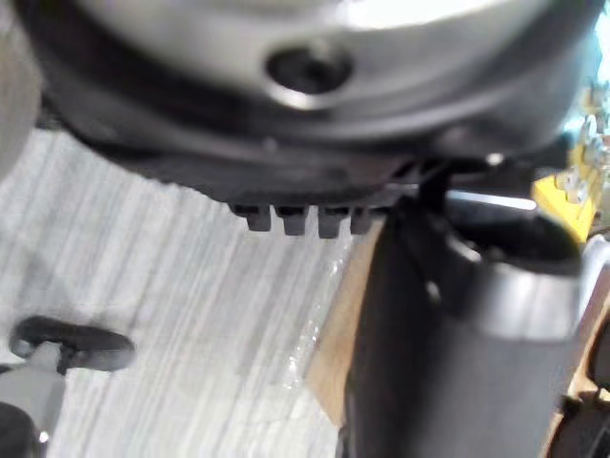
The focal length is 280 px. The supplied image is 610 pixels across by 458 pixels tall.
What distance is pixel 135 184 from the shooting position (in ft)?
1.774

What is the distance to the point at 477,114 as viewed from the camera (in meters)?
0.044

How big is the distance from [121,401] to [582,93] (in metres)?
0.844

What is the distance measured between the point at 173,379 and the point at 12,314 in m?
0.334

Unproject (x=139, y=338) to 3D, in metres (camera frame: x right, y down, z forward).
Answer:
(-0.384, 0.203, 0.615)

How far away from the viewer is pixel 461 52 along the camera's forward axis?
0.039 m

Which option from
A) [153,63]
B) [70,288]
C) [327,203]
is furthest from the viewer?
[70,288]

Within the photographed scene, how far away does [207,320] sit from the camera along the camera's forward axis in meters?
0.677

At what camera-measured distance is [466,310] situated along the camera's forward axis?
0.045 metres

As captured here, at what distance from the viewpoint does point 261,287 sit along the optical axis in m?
0.723

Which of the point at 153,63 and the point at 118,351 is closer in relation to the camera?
the point at 153,63

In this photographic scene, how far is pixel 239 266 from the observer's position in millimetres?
677

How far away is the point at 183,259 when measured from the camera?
614mm

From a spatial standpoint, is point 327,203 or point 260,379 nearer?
point 327,203

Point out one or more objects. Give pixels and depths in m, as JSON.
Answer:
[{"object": "grey floor", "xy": [163, 286], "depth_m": 0.611}]

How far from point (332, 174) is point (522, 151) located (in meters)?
0.035

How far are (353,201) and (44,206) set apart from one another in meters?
0.634

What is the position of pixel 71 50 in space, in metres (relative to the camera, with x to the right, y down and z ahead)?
(-0.036, -0.029, 0.041)
